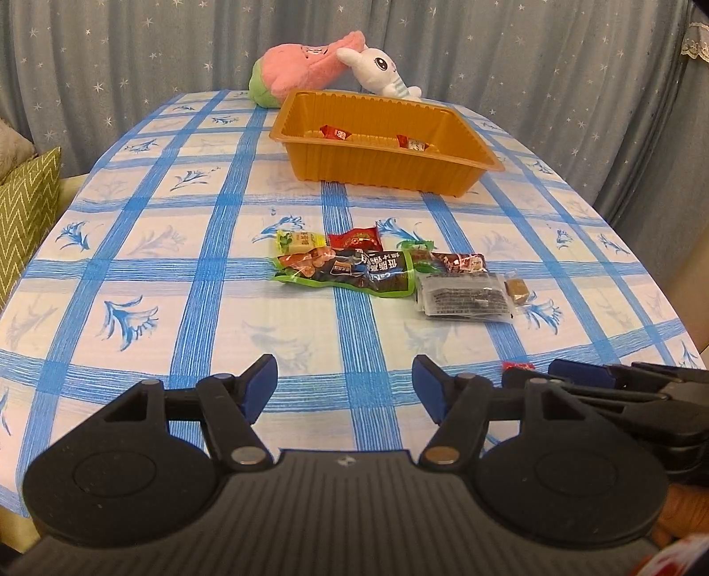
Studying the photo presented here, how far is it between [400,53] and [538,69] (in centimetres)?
45.4

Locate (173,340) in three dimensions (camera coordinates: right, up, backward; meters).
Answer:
(-0.123, -0.043, -0.211)

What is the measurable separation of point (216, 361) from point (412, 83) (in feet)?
2.811

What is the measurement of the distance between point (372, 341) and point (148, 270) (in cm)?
20.0

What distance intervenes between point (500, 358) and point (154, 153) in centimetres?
50.9

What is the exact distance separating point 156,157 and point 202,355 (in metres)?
0.355

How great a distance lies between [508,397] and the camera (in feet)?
0.276

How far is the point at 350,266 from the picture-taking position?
256 millimetres

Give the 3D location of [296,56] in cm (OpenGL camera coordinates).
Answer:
(-9.3, 42.7, -52.1)

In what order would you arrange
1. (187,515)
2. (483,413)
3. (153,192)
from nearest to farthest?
(187,515) < (483,413) < (153,192)

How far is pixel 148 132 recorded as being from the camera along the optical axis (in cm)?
47.2

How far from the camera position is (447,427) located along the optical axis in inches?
2.74

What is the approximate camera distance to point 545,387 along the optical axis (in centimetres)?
8.2

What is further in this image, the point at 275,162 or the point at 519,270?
the point at 275,162

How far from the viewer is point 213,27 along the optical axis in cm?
59.8

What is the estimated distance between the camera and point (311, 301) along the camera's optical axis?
0.254m

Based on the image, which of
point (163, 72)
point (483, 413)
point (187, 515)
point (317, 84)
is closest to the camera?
point (187, 515)

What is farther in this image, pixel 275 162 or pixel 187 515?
pixel 275 162

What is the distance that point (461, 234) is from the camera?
34.4 centimetres

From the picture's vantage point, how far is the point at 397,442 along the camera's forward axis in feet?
0.593

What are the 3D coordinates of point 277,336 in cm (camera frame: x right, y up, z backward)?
(-4.8, -4.0, -22.7)

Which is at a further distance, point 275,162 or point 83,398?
point 275,162

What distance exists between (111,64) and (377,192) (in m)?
0.853
